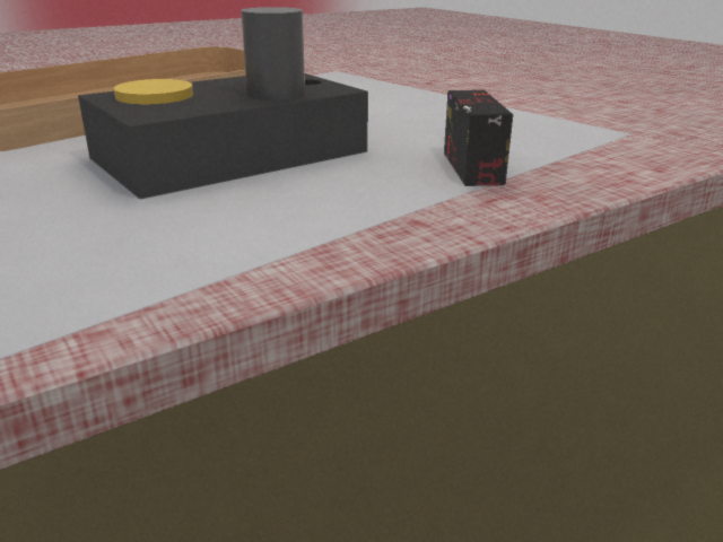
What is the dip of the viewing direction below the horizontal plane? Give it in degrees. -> 27
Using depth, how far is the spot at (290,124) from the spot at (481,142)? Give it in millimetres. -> 127
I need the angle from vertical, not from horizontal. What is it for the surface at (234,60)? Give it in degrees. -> 0
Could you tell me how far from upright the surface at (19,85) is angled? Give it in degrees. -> 0
